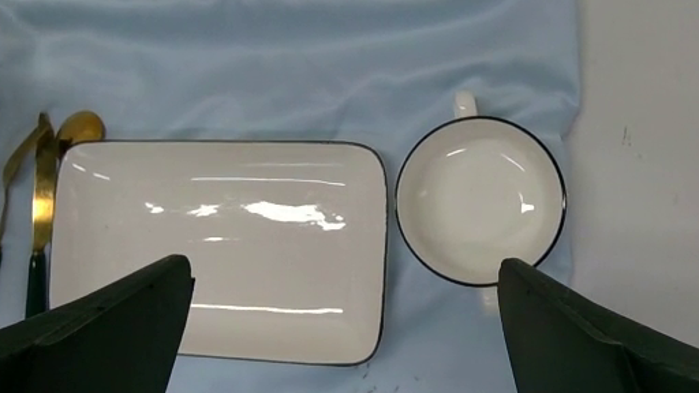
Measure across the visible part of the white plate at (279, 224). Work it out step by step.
Real size ~ 15.2 cm
Edge pixels: (214, 355), (223, 142)
Size in pixels = sqrt((223 - 214)**2 + (355 - 142)**2) = 213 px
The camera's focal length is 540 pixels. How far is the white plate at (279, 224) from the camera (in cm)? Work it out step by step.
Distance = focal length * real size / size in pixels = 540 * 15.2 / 213 = 38.5 cm
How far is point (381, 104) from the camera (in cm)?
39.1
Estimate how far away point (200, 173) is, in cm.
39.5
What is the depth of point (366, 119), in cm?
39.3
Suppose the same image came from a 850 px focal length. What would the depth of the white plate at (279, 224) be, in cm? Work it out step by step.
Distance = focal length * real size / size in pixels = 850 * 15.2 / 213 = 60.7 cm
